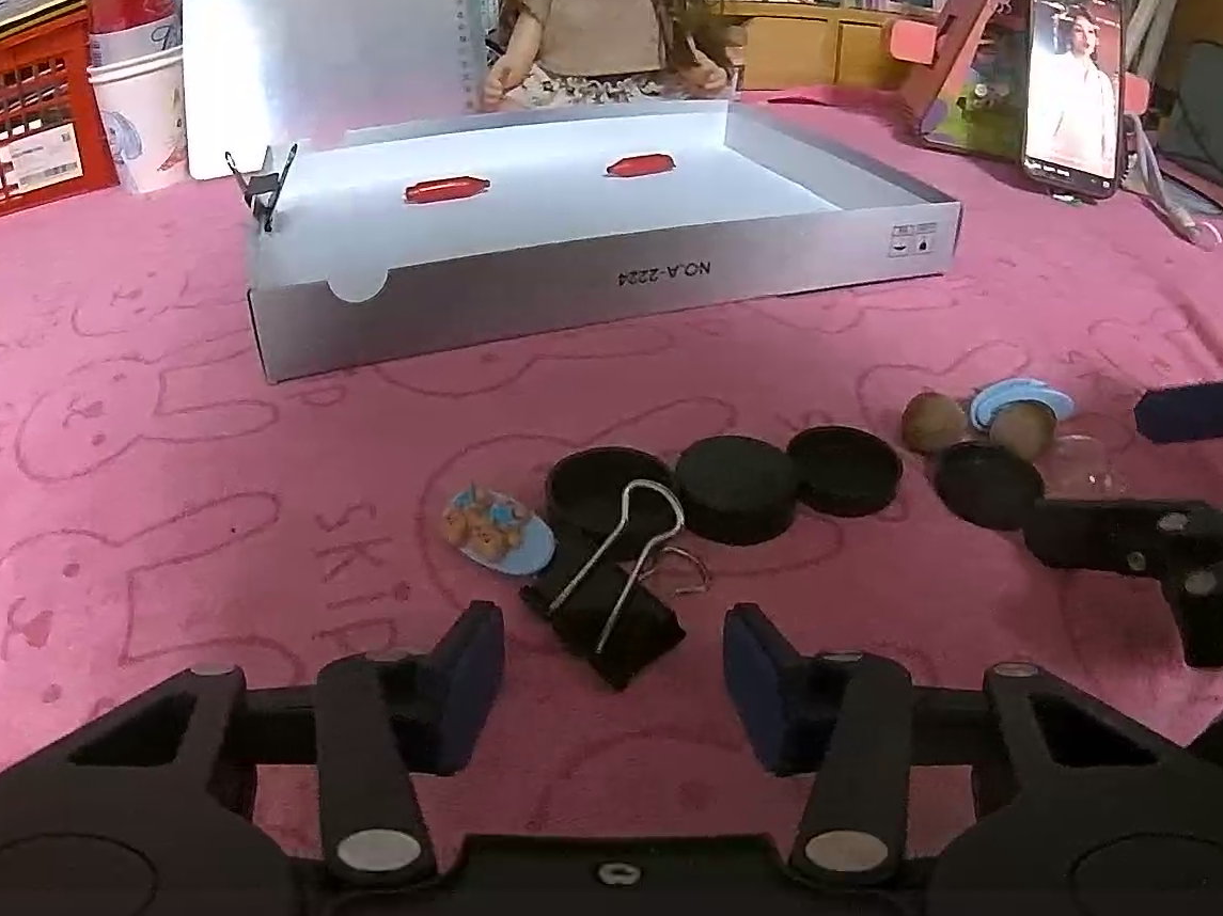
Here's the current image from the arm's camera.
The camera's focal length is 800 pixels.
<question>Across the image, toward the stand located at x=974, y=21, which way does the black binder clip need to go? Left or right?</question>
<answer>Right</answer>
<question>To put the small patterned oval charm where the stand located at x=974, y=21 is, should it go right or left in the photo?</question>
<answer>Right</answer>
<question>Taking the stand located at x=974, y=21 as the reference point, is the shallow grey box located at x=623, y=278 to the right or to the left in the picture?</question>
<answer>Left</answer>
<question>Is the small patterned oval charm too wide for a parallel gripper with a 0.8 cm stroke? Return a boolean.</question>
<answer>True</answer>
